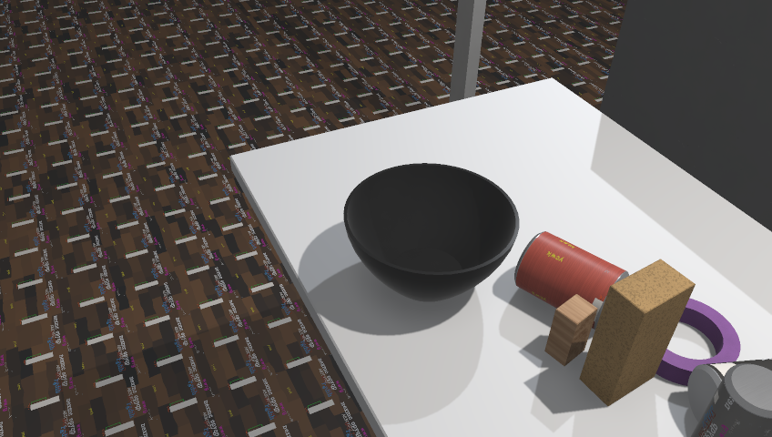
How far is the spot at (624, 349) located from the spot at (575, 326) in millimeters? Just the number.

59

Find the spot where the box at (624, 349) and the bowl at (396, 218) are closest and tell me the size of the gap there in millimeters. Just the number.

119

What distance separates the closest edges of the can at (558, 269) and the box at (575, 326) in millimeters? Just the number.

10

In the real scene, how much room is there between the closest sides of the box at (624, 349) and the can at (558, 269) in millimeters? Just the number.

28

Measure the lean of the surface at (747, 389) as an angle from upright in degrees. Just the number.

90

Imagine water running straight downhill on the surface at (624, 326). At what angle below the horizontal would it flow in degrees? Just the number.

90

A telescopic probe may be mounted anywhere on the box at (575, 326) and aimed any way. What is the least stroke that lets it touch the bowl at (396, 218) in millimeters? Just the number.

76

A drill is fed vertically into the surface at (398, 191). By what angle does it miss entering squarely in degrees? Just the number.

66

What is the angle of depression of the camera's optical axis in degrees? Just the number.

40

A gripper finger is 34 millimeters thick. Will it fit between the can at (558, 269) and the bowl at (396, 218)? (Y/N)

N

